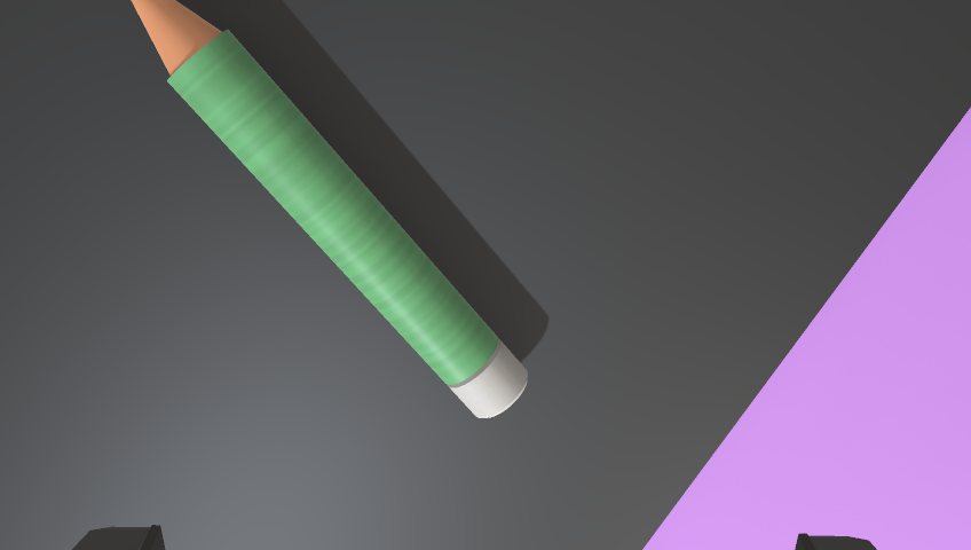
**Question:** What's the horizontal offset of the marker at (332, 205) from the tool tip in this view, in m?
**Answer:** Roughly 0.031m left for the marker at (332, 205).

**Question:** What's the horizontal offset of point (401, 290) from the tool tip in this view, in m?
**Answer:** Roughly 0.018m left for point (401, 290).

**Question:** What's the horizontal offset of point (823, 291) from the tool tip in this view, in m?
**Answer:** Roughly 0.078m right for point (823, 291).

